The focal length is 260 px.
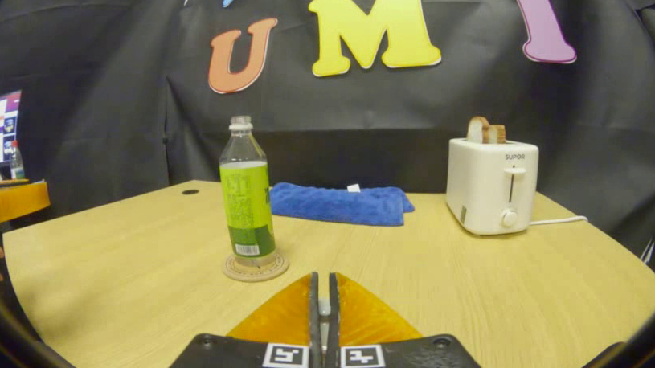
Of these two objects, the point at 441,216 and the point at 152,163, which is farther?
the point at 152,163

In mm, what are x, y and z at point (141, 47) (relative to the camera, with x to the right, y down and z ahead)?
(-889, -742, 860)

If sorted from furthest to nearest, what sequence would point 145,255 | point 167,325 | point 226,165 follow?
1. point 145,255
2. point 226,165
3. point 167,325

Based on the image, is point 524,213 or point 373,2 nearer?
point 524,213

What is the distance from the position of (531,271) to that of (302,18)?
0.939m

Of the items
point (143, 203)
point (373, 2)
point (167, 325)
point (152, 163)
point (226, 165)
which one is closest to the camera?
point (167, 325)

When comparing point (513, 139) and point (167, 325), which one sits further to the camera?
point (513, 139)

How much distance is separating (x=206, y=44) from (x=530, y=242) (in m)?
1.317

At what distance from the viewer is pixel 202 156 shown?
40.40 inches

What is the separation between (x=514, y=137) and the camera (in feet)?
1.729

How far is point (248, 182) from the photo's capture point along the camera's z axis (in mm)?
289

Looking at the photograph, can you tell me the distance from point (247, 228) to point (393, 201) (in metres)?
0.366

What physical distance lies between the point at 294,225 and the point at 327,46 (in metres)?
0.592

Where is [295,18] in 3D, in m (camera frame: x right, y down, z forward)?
(-0.103, -0.627, 0.719)

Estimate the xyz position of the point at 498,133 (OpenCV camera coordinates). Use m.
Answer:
(0.324, -0.107, 0.416)

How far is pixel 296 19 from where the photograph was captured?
718mm

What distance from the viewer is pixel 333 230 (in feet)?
1.520

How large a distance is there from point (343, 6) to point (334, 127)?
437 millimetres

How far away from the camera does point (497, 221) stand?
0.367 meters

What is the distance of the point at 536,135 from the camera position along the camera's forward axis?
49.5 cm

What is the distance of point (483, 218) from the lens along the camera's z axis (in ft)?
1.248

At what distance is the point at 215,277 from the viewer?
0.297 meters

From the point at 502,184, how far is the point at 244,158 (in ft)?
1.239
